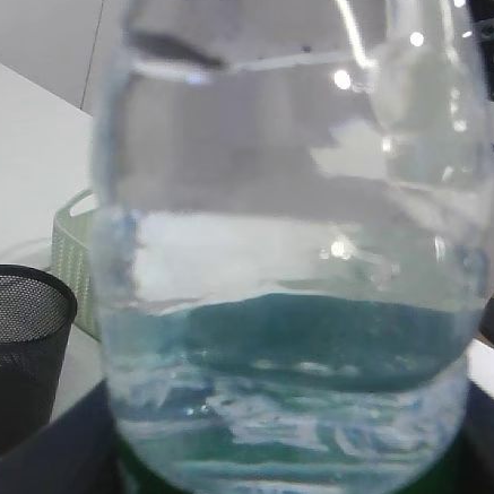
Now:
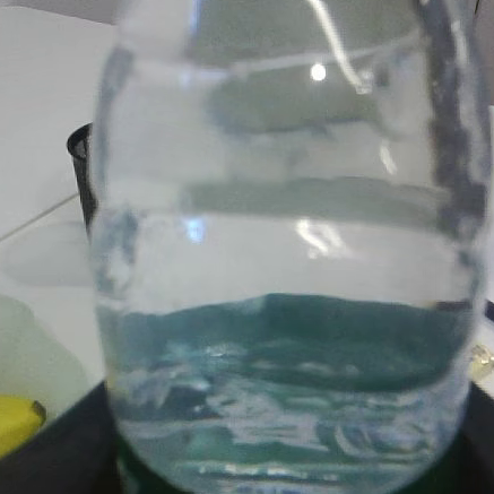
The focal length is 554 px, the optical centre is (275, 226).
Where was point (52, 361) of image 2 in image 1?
out of view
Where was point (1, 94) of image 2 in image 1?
out of view
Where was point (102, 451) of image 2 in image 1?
on the gripper
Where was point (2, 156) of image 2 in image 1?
out of view
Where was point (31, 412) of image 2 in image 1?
out of view
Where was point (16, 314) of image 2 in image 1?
out of view
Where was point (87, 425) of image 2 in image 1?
on the gripper
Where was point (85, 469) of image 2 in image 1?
on the gripper
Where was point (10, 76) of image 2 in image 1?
out of view
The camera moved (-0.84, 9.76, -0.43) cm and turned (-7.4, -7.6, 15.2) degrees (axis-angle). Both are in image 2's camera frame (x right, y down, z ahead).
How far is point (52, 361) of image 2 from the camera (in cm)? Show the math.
Match in image 1: out of view, so can't triangulate
Depth by eye ≈ 29.4 cm
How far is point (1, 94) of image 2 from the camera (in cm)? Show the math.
Match in image 1: out of view, so can't triangulate
Depth by eye ≈ 70.5 cm
